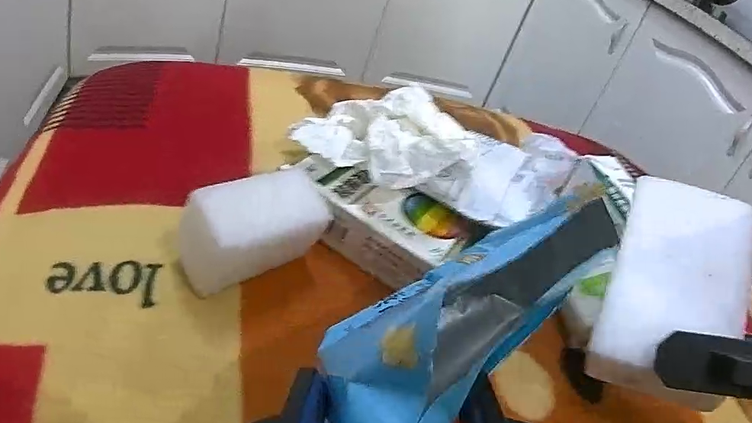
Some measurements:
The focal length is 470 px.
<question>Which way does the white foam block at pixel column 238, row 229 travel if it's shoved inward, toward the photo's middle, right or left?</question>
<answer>right</answer>
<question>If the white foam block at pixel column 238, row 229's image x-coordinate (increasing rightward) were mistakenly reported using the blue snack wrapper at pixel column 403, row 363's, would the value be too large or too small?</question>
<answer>too large</answer>
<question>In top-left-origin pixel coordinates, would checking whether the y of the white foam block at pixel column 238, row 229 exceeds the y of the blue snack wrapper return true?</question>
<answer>no</answer>
